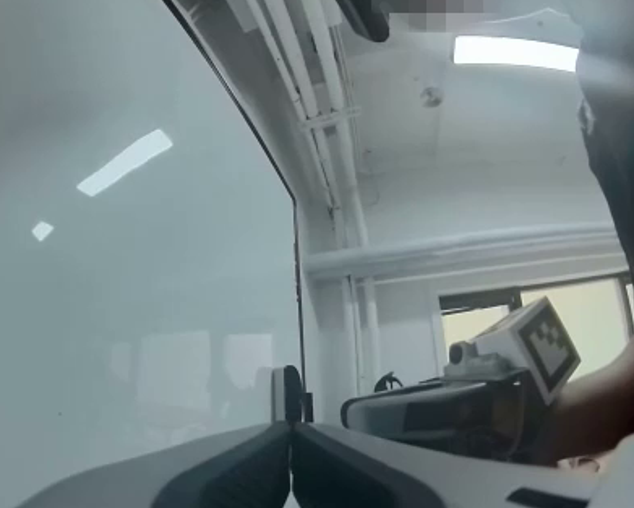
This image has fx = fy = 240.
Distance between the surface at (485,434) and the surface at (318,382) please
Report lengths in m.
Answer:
2.15m
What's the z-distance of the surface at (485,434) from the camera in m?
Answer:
0.13m
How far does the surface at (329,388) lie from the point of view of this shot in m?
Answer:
2.06m
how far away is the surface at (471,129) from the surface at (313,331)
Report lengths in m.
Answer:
2.69m
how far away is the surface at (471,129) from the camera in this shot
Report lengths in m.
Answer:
2.40m
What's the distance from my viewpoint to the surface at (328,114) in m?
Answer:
1.62m
